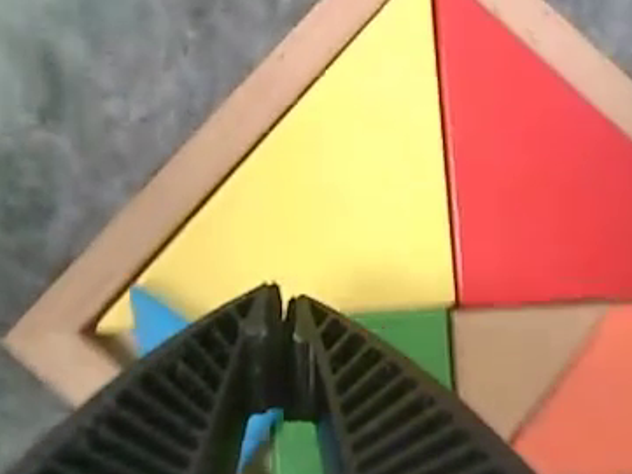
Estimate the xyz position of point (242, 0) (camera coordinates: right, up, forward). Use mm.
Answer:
(-15, 50, 164)

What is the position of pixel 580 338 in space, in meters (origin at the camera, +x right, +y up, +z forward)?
(0.053, -0.020, 0.161)

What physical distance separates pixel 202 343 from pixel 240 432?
0.01m

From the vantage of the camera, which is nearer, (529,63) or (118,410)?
(118,410)

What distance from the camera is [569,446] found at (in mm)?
160

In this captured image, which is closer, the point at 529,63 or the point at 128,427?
the point at 128,427

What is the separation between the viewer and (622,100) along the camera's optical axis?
16.2 cm

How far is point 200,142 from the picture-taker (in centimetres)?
15.5

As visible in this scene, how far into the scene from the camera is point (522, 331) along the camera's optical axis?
160mm

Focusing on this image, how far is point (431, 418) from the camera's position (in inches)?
3.90

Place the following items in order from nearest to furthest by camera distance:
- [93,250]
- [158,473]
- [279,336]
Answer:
[158,473], [279,336], [93,250]

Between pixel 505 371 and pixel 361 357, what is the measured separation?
0.188ft

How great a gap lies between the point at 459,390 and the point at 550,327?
0.02 m

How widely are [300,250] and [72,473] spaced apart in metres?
0.07

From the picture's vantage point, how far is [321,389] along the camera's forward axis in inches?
4.33

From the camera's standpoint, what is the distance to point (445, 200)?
15.9cm

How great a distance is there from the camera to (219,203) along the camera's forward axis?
0.15 m

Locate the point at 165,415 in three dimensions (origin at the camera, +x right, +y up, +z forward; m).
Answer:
(-0.018, -0.021, 0.098)

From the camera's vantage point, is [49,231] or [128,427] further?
[49,231]

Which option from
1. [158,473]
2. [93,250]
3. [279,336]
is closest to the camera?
[158,473]

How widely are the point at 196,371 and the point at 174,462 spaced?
0.060ft

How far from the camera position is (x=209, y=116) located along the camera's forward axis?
0.535 feet

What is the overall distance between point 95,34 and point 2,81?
0.02m
